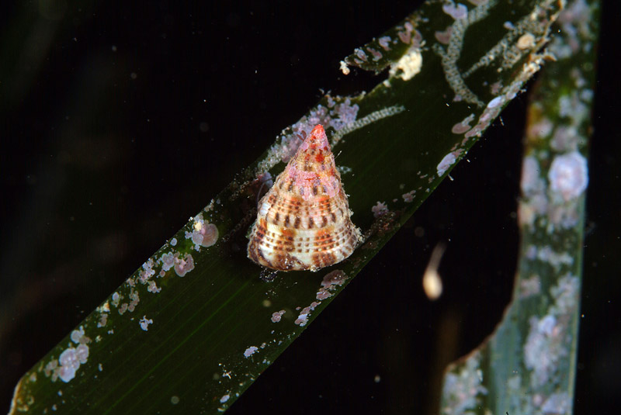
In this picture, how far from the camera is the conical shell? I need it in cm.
3.2 centimetres
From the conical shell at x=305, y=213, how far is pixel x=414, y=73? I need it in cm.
1.4 centimetres
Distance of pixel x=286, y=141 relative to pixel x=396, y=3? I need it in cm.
1.9 centimetres
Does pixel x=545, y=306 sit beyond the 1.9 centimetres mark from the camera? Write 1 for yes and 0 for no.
1
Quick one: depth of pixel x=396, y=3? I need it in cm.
4.1 centimetres
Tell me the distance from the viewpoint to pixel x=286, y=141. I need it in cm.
3.3 centimetres
